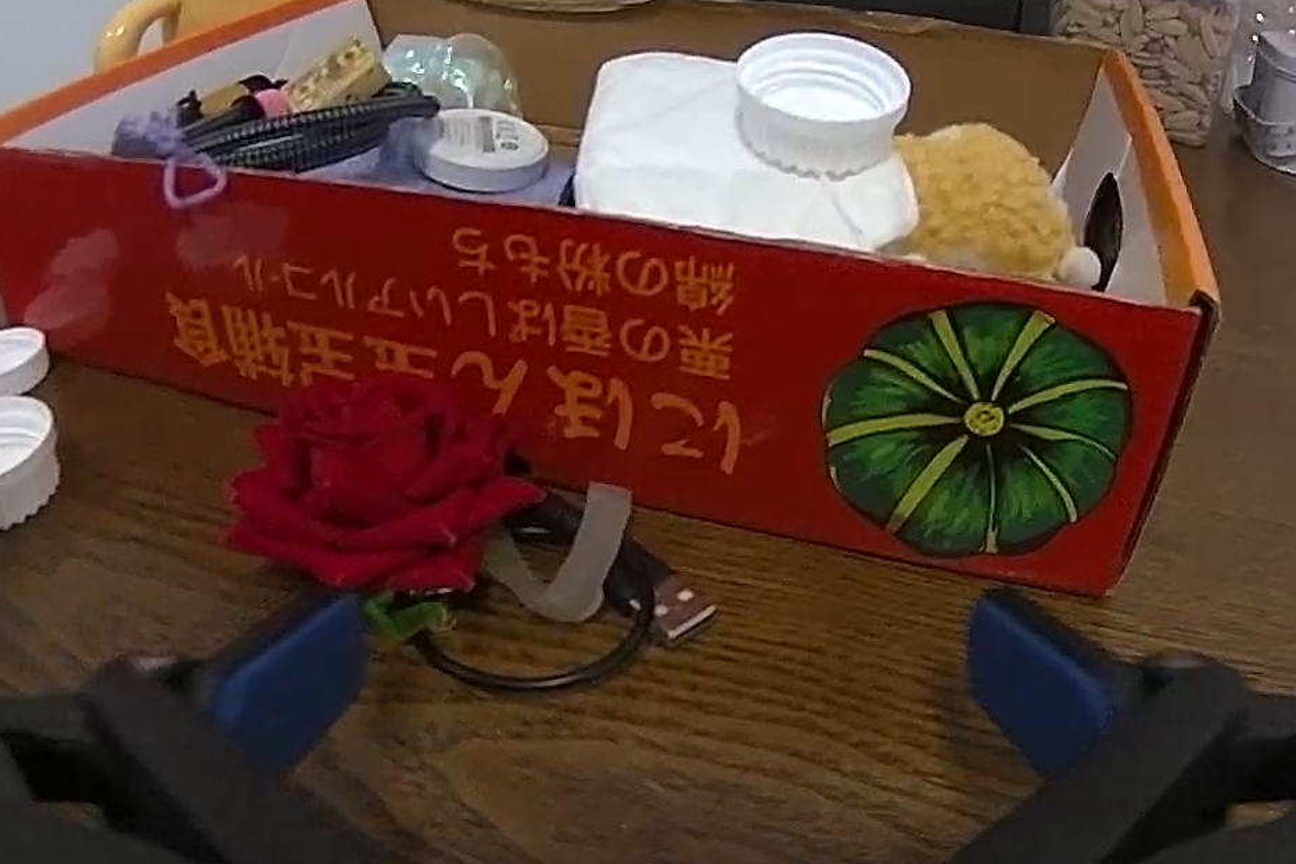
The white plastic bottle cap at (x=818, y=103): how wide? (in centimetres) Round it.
4 cm
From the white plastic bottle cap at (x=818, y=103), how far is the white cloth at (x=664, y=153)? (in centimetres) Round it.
4 cm
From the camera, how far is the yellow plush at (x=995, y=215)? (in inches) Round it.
10 in
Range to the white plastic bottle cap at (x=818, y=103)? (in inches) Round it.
9 in
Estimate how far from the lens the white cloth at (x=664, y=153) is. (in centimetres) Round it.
24 cm
